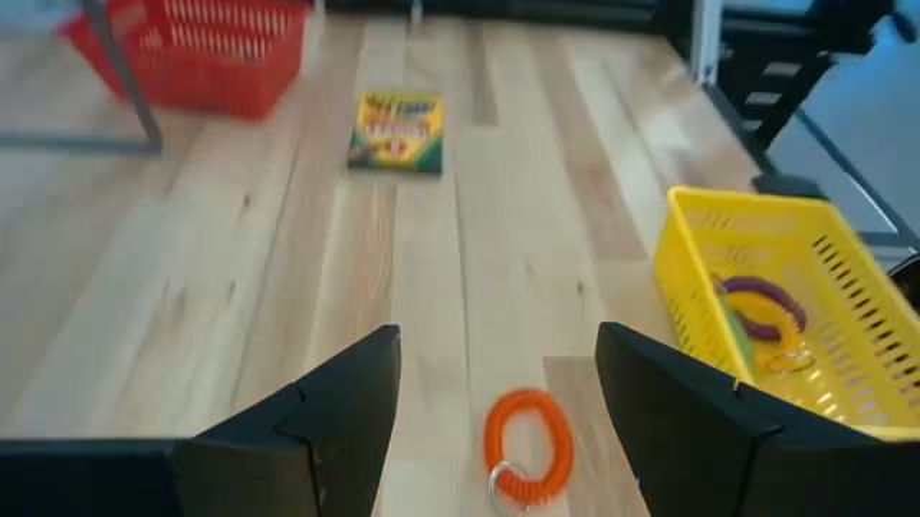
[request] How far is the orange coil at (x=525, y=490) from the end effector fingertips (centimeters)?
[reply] 14.2
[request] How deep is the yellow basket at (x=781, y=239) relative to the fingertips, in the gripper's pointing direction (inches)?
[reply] 7.9
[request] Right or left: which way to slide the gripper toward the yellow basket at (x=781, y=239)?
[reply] right
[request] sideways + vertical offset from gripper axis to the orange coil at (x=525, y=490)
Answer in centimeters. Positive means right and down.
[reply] (1.9, 12.1)
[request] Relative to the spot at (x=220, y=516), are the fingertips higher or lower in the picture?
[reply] higher
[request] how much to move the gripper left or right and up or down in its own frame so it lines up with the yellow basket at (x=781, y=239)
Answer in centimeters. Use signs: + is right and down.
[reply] (20.3, 3.5)
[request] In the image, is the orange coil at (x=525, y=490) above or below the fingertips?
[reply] below
